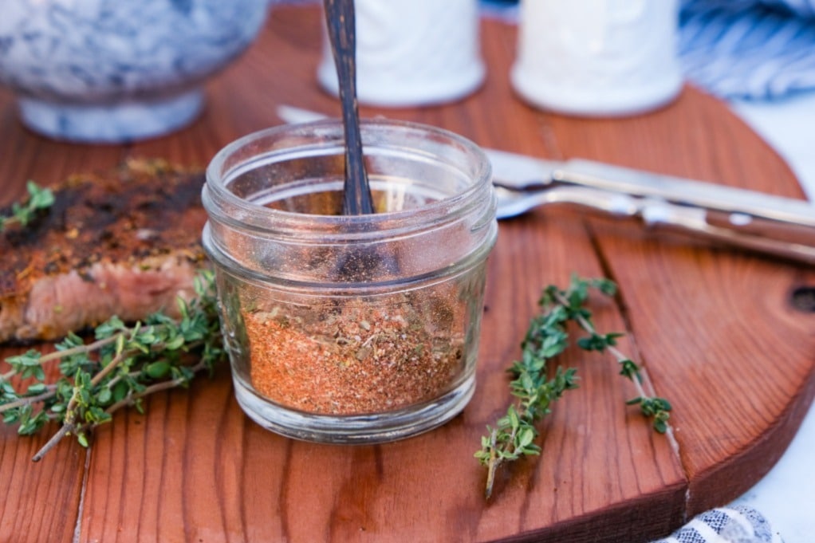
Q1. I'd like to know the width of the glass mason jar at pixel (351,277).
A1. approx. 7.7 centimeters

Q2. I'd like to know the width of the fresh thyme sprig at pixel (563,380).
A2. approx. 4.5 centimeters

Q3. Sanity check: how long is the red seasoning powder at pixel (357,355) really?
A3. approx. 5.1 centimeters

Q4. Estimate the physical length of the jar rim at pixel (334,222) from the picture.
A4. approx. 6.9 centimeters

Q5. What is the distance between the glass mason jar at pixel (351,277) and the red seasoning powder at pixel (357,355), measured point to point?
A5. approx. 1.9 centimeters

